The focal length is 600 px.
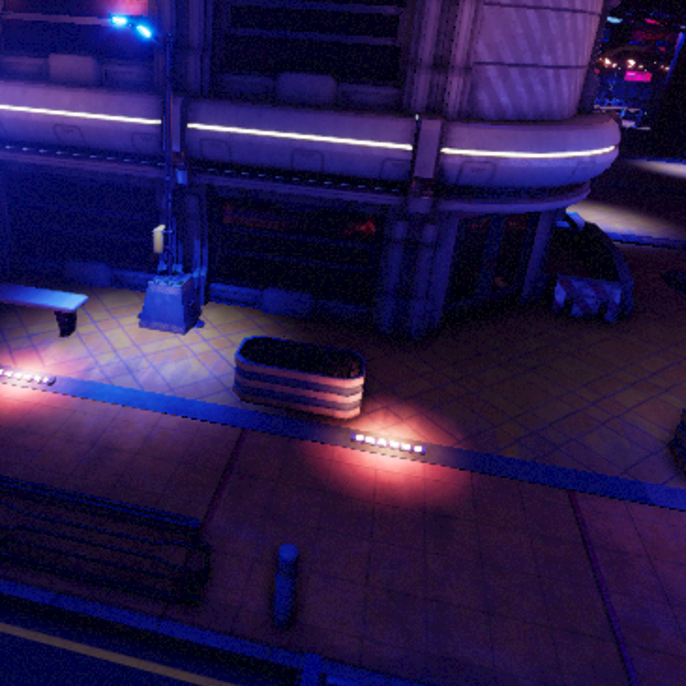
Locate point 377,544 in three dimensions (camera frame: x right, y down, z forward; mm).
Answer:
(388, 2553, 8299)

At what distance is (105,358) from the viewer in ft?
36.8

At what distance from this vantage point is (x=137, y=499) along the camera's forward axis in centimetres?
834

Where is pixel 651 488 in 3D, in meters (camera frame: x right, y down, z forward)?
(4.57, 2.09, 10.02)

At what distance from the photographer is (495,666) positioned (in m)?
7.11

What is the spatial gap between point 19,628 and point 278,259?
857 centimetres

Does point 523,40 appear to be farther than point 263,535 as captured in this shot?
Yes

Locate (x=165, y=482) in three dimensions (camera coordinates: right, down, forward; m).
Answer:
(-2.58, 1.96, 8.68)

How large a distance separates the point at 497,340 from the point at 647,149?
3299 cm

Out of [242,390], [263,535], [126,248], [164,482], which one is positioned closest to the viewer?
[263,535]

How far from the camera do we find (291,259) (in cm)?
1329

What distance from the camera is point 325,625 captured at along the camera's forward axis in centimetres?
719

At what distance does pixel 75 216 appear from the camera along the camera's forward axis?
13.4 metres

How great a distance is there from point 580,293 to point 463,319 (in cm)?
304

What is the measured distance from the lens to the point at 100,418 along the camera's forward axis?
9.68 meters

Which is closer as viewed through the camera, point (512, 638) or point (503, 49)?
point (512, 638)

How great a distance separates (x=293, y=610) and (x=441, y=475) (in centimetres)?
346

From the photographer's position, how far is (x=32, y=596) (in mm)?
6874

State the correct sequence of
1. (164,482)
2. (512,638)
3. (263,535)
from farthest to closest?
1. (164,482)
2. (263,535)
3. (512,638)

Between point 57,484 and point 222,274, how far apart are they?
6.59 m

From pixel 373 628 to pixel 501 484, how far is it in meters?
3.31

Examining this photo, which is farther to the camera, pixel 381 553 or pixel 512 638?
pixel 381 553

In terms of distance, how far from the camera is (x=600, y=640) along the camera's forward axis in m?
7.61
